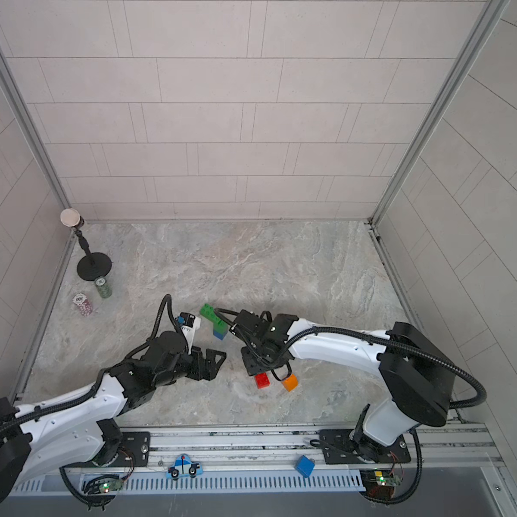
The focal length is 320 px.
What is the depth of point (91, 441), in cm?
59.5
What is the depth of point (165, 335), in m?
0.644
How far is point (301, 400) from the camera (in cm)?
81.0
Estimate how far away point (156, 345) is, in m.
0.612
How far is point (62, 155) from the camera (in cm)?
103.0
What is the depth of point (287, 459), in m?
0.728
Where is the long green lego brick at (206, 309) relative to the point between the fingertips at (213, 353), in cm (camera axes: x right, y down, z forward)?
-2.0, -10.0, 6.6
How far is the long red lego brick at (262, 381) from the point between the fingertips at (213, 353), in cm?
14.8
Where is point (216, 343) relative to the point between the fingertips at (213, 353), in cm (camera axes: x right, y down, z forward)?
0.8, 0.3, 9.6
